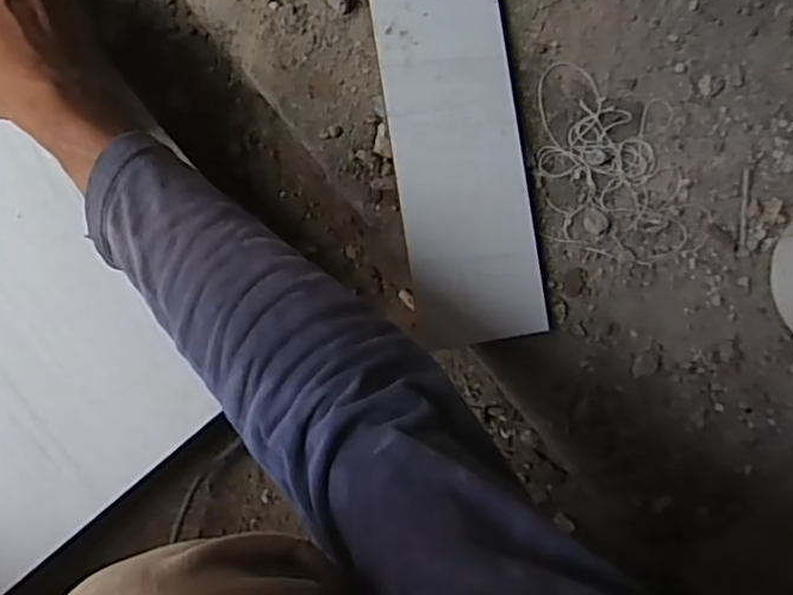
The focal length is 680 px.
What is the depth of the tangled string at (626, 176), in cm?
53.2
